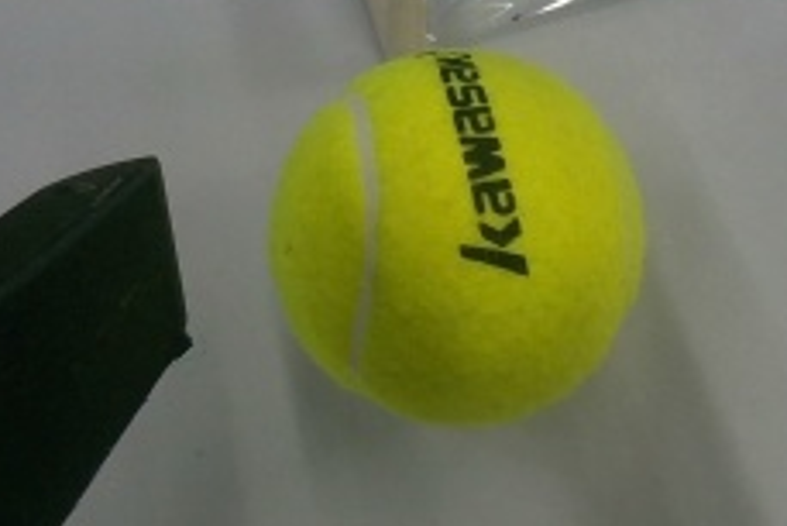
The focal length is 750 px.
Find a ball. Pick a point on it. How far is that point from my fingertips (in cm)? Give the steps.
Where the fingertips would meet: at (552, 239), depth ≈ 11.2 cm
Ball: at (455, 235), depth ≈ 10.5 cm
Forward = object depth - fingertip depth = 10.5 - 11.2 = -0.7 cm
Right of the fingertips ≈ -1.4 cm
Down from the fingertips ≈ -0.1 cm
Distance = sqrt(forward^2 + right^2 + down^2) = sqrt((-0.7)^2 + (-1.4)^2 + (-0.1)^2) = 1.6 cm
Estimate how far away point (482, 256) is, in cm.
10.5
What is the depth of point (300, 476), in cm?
15.4
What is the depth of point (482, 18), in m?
0.20
